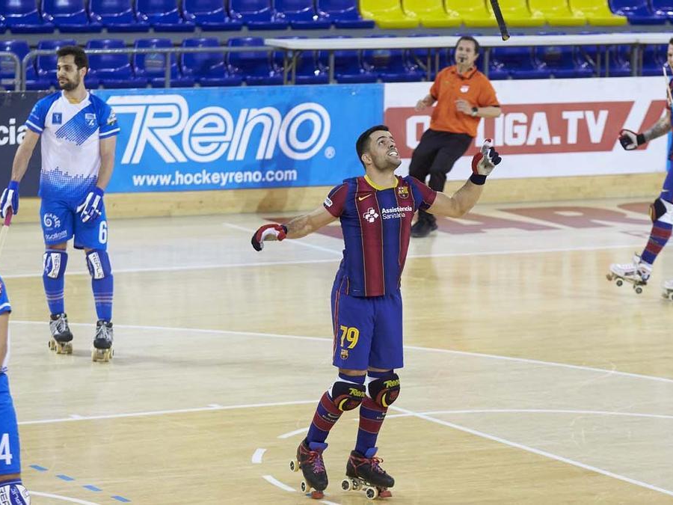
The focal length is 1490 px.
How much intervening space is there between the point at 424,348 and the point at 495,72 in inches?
480

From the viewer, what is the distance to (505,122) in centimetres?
2215

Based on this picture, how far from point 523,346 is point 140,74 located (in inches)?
429

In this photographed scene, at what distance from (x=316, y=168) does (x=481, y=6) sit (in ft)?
22.1

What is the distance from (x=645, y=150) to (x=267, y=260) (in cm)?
804

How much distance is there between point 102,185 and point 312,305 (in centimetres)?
325

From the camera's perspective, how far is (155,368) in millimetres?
12426

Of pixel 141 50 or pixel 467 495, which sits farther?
pixel 141 50

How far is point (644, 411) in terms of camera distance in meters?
11.2

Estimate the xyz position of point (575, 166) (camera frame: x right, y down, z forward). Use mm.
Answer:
(3668, -1320, 22890)

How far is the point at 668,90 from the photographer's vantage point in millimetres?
15325

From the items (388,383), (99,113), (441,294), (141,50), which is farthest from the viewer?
(141,50)

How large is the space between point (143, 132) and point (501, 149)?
545cm

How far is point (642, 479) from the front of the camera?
9.51m

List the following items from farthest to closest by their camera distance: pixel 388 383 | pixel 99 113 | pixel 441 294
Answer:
1. pixel 441 294
2. pixel 99 113
3. pixel 388 383

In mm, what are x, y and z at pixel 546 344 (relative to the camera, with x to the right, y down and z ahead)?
(1903, 835, 13524)

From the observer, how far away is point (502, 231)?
20.0m

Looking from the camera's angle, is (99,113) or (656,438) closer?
(656,438)

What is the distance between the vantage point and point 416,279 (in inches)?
654

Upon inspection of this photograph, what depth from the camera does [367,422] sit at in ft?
29.9

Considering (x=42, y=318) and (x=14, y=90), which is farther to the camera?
(x=14, y=90)

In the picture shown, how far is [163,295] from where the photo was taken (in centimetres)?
1549

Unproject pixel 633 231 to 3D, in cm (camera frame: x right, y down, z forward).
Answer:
(397, -28, 1994)
